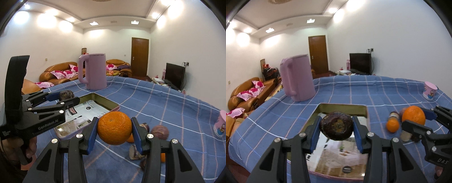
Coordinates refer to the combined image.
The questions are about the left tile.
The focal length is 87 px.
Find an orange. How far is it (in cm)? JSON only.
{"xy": [114, 128], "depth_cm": 9.2}
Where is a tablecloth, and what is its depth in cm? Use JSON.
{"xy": [162, 107], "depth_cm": 34.1}
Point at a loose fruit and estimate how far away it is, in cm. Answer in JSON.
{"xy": [159, 132], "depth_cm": 16.8}
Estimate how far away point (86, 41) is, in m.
3.866
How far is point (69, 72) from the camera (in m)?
2.452
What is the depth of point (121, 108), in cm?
33.3
